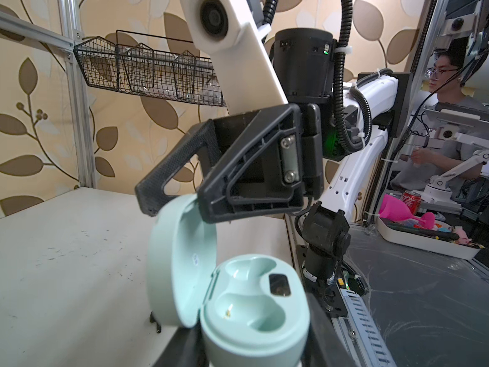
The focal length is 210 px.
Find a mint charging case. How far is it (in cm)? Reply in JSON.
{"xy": [254, 311], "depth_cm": 7.5}
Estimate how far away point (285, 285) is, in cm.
8.3
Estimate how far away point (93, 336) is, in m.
0.290
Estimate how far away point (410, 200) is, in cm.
79.5
